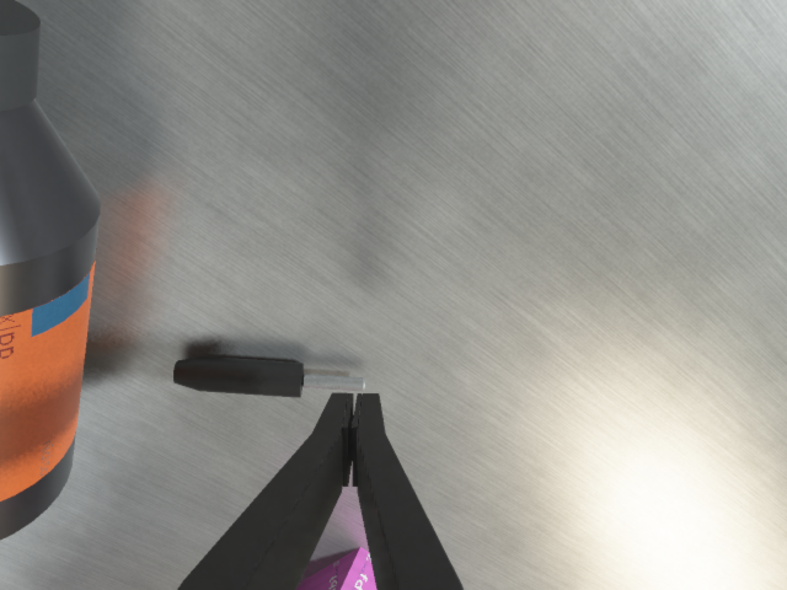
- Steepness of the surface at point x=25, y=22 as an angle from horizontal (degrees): 90°
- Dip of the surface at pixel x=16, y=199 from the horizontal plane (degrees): 64°
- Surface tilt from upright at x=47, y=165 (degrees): 5°
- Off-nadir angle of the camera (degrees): 32°
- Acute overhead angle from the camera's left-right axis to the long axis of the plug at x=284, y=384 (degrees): 6°
